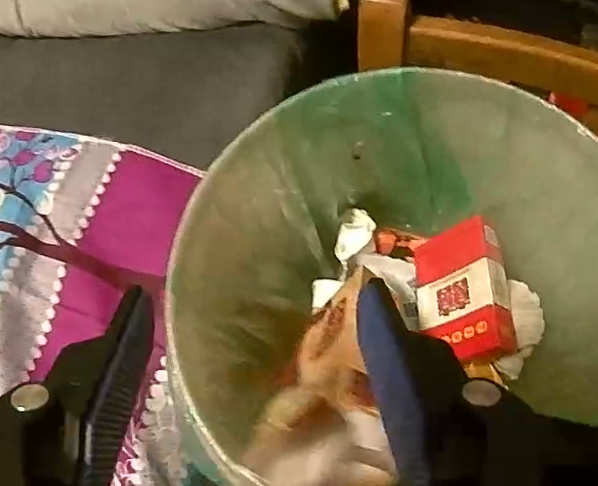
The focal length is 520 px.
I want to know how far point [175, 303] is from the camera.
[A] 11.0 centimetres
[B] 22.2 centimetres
[B] 22.2 centimetres
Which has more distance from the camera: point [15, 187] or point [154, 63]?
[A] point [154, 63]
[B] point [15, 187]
[A] point [154, 63]
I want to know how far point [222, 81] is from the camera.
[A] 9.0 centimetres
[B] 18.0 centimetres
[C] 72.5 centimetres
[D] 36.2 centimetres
[D] 36.2 centimetres
